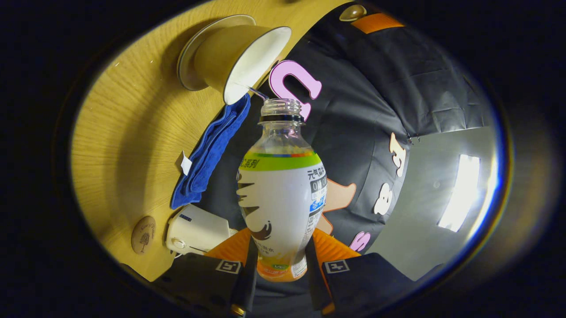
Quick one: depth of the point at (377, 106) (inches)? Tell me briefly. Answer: Looking through the camera, the point at (377, 106) is about 21.3 inches away.
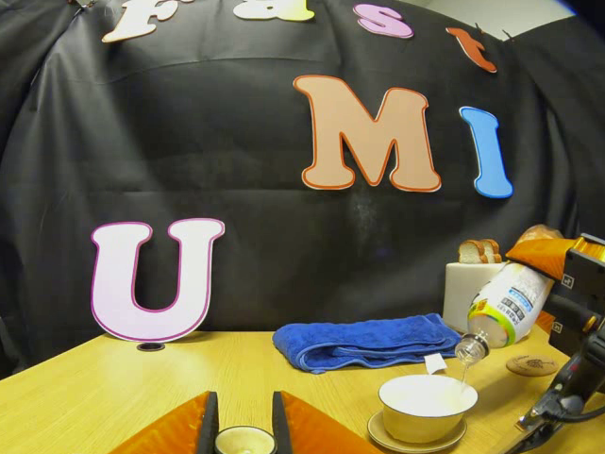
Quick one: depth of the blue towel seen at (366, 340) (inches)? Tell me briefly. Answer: Looking through the camera, the blue towel seen at (366, 340) is about 18.0 inches away.
